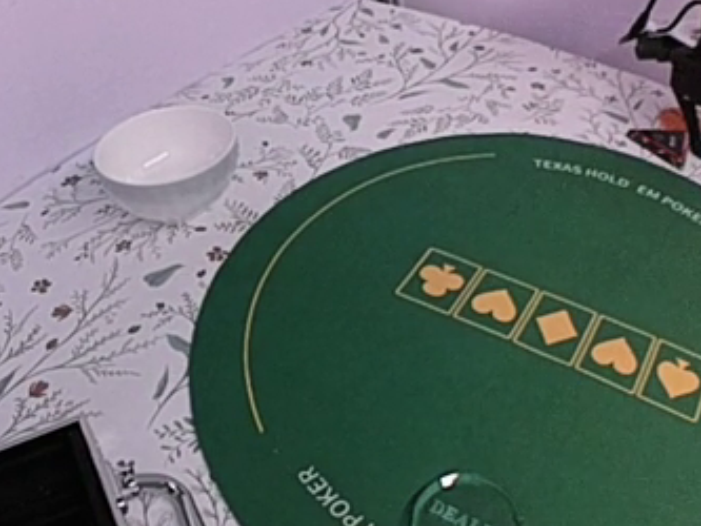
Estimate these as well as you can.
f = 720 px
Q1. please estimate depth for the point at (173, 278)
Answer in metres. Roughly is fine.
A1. About 0.52 metres

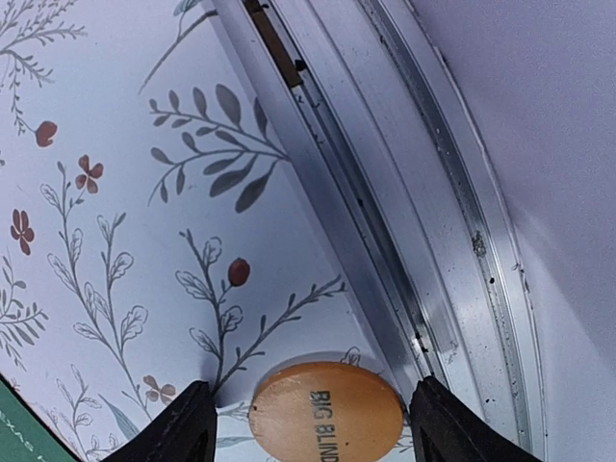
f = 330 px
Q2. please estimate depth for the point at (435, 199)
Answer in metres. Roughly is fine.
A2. About 0.12 metres

